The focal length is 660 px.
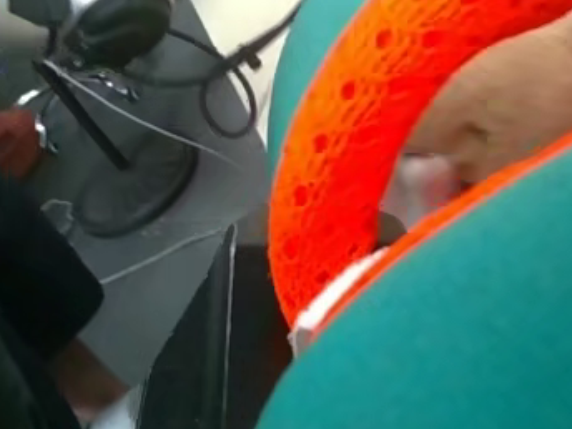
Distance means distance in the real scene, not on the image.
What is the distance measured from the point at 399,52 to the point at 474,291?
22 millimetres

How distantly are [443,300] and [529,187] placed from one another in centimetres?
1.1

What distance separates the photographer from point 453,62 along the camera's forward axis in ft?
0.20

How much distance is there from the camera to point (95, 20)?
0.35m

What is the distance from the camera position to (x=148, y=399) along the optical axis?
0.07 metres

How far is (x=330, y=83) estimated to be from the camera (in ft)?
0.20

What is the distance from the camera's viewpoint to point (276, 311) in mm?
70

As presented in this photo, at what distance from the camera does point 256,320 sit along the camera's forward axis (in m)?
0.07

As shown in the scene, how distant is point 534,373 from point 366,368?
13mm

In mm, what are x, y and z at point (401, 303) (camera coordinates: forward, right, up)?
(56, 10, -7)

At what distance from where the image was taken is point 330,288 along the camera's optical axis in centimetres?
6.4

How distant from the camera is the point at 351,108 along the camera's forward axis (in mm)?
60

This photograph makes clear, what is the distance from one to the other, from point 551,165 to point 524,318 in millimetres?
12

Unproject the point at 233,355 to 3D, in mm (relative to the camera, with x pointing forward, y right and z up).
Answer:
(67, -5, -14)

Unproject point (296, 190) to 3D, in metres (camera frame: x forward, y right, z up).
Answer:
(0.062, 0.001, 0.002)

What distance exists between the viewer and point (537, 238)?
2.05 inches
